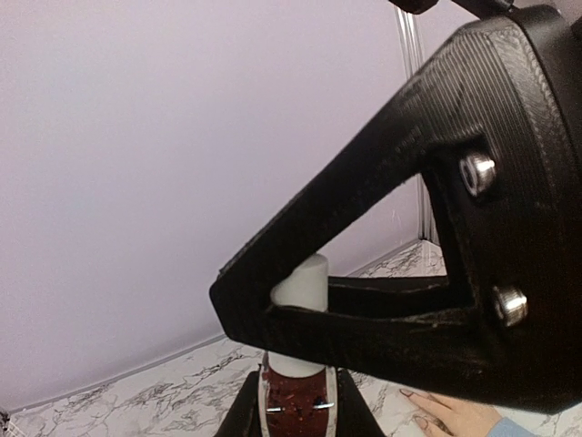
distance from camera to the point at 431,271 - 62.8 cm.
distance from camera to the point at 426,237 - 78.4 cm.
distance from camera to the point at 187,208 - 51.0 cm.
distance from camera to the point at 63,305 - 44.2 cm.
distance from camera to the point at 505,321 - 4.0 cm.
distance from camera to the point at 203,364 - 51.2 cm.
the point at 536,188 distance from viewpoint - 3.3 cm.
